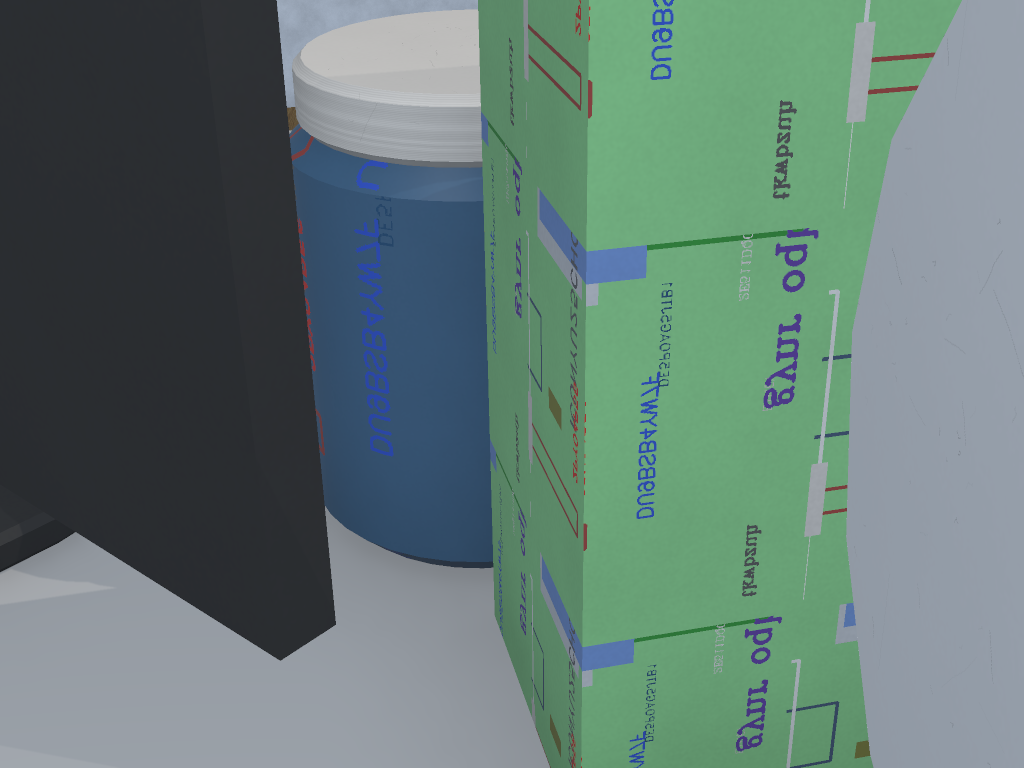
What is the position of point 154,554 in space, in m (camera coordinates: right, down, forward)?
(-0.041, 0.019, 0.155)

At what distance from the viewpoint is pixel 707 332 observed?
197 millimetres

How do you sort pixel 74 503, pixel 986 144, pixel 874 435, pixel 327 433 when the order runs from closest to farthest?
pixel 986 144
pixel 874 435
pixel 74 503
pixel 327 433

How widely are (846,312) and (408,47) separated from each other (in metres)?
0.135

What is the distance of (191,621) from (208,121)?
0.666 feet

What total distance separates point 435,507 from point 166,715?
72 mm

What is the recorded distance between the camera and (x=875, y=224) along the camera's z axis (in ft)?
0.446

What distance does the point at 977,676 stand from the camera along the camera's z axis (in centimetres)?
11.6

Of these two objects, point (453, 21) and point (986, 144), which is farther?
point (453, 21)

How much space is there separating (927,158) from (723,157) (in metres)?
0.065

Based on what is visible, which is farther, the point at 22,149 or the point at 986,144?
the point at 22,149

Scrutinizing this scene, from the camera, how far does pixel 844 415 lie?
21.0 cm

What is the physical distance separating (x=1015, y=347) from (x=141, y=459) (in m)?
0.091

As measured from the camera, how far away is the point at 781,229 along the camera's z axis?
19.2cm

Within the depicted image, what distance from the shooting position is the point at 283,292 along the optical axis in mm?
129

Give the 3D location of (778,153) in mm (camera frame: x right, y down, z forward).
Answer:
(37, -32, 187)

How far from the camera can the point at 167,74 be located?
0.119 m

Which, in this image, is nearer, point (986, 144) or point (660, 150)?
point (986, 144)

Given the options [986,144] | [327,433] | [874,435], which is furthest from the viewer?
[327,433]

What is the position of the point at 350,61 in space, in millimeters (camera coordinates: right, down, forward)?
(-34, -68, 287)

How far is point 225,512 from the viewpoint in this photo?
141 millimetres

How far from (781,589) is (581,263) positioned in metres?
0.069

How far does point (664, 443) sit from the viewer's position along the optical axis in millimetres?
204
